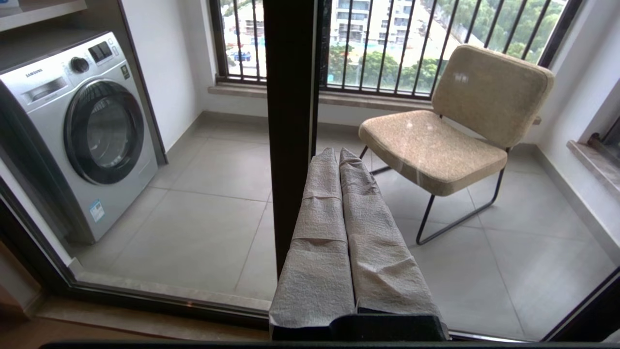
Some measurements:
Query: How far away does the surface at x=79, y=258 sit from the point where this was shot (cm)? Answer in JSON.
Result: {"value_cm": 142}
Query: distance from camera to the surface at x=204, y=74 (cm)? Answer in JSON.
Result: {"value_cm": 214}
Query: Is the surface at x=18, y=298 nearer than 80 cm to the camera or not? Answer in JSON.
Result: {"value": false}
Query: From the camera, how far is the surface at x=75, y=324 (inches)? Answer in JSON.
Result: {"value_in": 46}
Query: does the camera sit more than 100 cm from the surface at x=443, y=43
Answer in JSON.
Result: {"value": true}
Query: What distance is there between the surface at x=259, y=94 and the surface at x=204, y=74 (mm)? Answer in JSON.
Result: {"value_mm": 395}
